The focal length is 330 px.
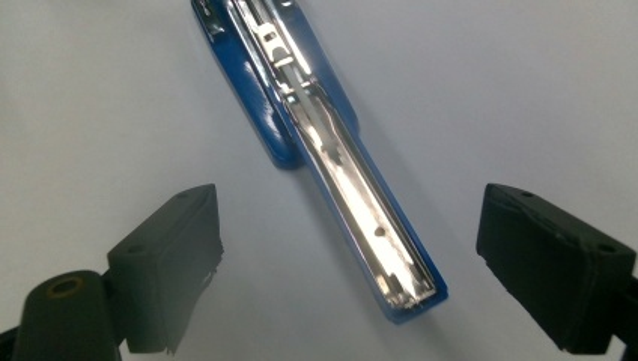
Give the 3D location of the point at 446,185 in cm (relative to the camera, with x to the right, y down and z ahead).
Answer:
(6.5, 0.3, 16.5)

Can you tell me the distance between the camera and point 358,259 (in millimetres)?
124

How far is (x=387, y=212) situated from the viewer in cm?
12.8

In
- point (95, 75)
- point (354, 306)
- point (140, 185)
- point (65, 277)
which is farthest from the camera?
point (95, 75)

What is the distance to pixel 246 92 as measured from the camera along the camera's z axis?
17.3cm

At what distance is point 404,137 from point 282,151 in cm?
6.5

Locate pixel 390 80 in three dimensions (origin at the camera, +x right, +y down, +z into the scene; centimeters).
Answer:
(4.1, -5.6, 18.4)

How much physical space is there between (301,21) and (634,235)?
199 millimetres

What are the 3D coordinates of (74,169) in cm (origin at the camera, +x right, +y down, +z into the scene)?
(-13.2, -0.6, 17.5)

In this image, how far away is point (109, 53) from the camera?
7.76 inches

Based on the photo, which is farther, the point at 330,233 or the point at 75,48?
the point at 75,48

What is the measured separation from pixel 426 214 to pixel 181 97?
5.85 inches

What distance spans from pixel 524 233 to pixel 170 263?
0.08m

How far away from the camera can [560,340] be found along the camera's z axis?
0.07 metres

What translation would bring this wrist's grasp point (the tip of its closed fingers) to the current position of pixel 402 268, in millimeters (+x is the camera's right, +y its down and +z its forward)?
(22, 26, 8)

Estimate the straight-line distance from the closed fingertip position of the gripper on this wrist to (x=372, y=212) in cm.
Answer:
2.1

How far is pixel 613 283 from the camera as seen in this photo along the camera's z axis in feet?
0.21

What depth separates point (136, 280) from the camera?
64 mm

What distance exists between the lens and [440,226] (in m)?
0.16

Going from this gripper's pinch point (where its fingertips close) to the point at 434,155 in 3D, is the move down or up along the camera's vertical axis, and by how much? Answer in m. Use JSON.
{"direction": "up", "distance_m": 0.019}

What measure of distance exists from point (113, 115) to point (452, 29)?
203 millimetres

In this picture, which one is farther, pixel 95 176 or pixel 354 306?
pixel 95 176

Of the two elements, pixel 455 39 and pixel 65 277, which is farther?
pixel 455 39

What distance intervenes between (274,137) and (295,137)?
0.03 metres

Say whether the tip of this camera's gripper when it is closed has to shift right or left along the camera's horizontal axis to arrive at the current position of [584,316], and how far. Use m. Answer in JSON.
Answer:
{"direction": "right", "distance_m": 0.045}

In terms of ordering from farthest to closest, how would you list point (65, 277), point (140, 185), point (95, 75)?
point (95, 75) → point (140, 185) → point (65, 277)

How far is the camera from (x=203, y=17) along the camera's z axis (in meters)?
0.18
